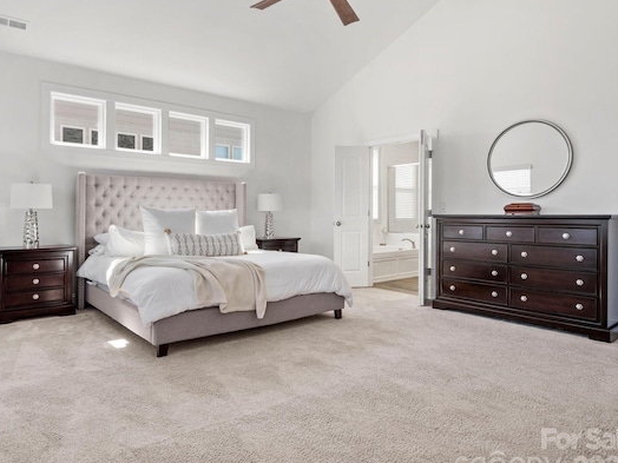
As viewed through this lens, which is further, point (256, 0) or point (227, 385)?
point (256, 0)

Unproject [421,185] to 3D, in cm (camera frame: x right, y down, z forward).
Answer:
(132, -54, 521)

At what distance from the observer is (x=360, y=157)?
253 inches

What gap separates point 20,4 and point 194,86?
2237mm

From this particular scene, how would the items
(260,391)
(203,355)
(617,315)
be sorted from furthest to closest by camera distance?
(617,315) → (203,355) → (260,391)

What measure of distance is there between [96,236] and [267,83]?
307 cm

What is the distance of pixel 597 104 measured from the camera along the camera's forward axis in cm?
430

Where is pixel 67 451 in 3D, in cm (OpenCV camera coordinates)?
(-108, 99, 194)

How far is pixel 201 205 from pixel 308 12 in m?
2.75

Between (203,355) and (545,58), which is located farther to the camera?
(545,58)

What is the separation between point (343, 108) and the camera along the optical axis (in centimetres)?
674

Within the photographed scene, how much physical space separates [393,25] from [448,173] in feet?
6.78

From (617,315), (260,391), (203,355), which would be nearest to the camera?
(260,391)

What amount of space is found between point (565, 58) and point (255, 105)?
3.97 metres

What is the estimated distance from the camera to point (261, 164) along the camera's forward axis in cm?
662

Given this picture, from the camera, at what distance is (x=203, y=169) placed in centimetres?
599

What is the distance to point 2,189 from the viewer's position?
4.44 metres

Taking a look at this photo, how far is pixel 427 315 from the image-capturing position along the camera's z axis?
4811 mm

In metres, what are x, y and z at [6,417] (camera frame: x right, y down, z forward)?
(-1.58, 0.97, 2.24)

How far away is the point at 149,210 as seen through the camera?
4.81 meters

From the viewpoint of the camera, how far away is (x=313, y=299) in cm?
426

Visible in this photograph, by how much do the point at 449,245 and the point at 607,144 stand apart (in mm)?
1735

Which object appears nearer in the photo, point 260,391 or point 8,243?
point 260,391
